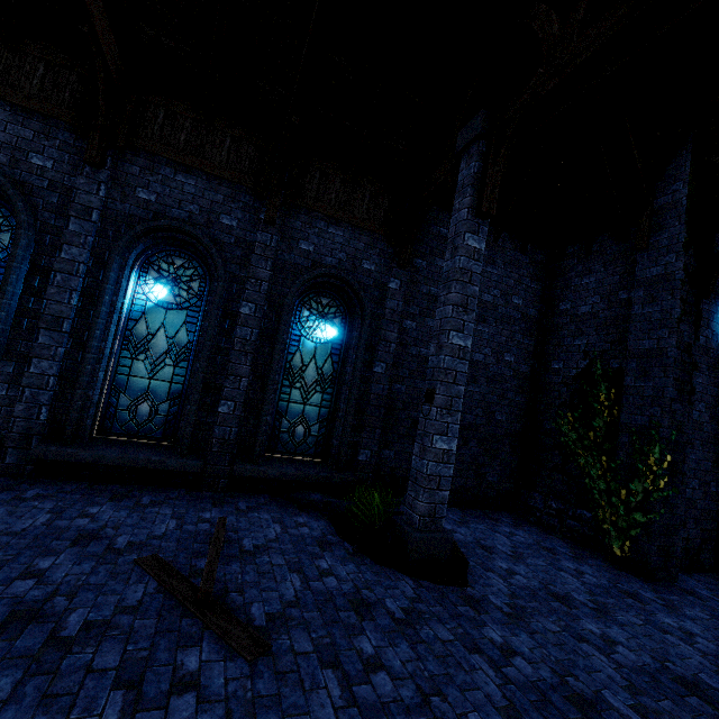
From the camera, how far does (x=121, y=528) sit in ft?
15.4

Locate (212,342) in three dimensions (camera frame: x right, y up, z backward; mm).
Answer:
(-2730, 324, -6695)

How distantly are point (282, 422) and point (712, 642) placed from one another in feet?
23.7

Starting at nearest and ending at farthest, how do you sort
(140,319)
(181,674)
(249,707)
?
1. (249,707)
2. (181,674)
3. (140,319)

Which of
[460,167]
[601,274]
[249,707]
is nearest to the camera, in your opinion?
[249,707]

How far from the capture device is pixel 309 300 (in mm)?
7949

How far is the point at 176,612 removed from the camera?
332 cm

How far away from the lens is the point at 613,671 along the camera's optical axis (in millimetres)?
3617

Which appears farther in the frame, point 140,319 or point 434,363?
point 140,319

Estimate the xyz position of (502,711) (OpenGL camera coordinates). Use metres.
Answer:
(1.14, -2.81, -2.86)

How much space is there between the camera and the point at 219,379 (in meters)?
6.88

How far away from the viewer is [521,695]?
3064mm

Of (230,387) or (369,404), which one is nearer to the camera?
(230,387)

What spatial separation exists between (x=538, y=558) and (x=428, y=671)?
414cm

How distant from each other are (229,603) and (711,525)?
9.35 meters

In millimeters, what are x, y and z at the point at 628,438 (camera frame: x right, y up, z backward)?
(5233, -1540, -6992)

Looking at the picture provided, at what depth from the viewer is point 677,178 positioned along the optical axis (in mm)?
7117

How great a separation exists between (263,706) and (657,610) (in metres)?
5.71

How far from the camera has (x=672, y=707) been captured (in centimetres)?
326

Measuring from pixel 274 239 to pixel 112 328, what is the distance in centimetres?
335

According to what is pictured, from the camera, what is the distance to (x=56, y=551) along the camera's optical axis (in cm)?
394

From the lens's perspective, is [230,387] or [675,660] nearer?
[675,660]

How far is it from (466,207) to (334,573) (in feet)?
18.4
